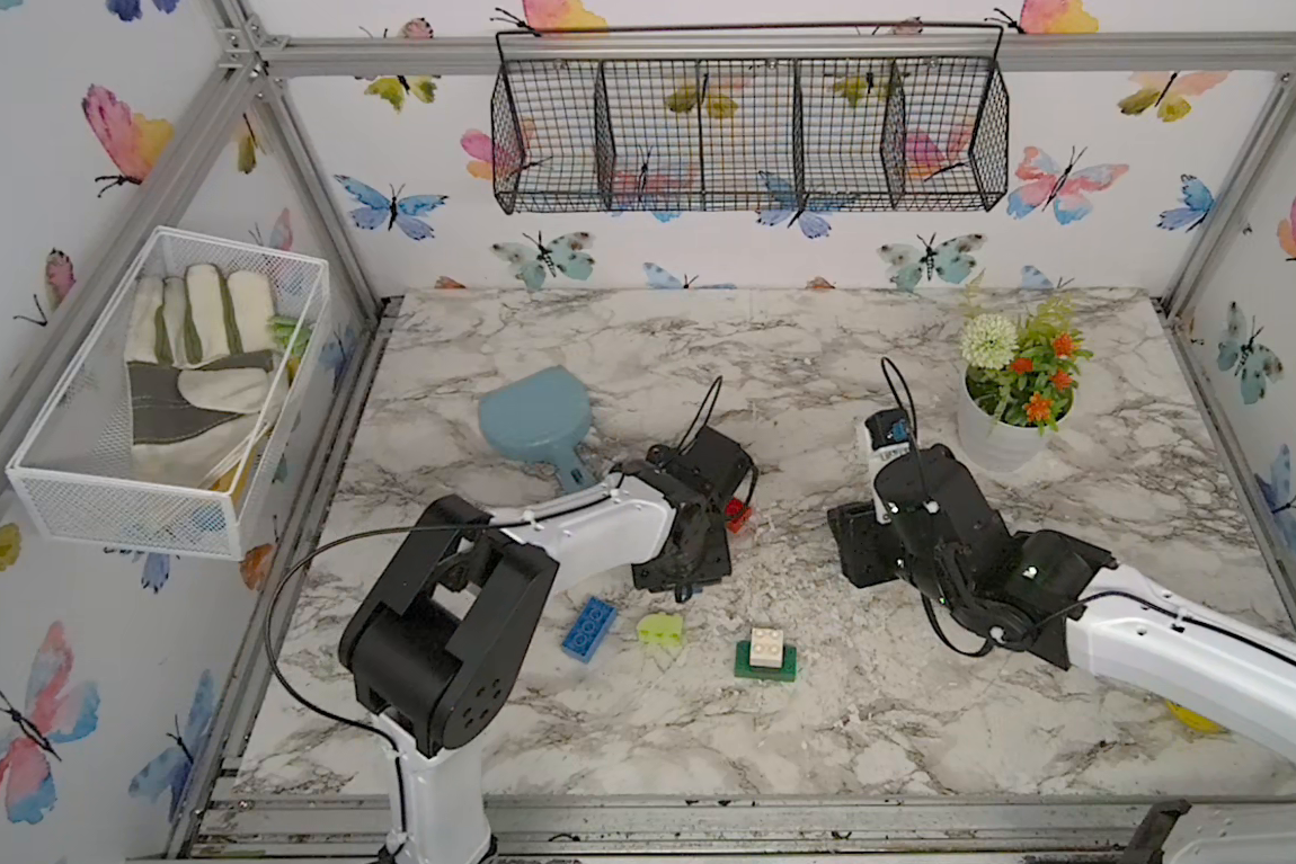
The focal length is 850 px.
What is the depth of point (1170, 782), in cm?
82.9
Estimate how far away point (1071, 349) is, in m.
0.926
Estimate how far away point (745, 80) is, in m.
0.961
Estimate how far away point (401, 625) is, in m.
0.514
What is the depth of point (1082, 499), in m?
1.029
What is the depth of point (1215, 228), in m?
1.142
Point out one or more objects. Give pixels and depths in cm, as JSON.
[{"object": "green long lego brick", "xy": [786, 671], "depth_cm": 88.1}, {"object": "work glove white grey", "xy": [201, 346], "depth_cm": 78.5}, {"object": "white pot with flowers", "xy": [1018, 385], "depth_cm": 96.2}, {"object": "lime green lego brick", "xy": [656, 628], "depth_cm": 90.0}, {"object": "blue long lego brick", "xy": [587, 631], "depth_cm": 90.7}]
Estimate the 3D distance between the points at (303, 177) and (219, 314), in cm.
34.5
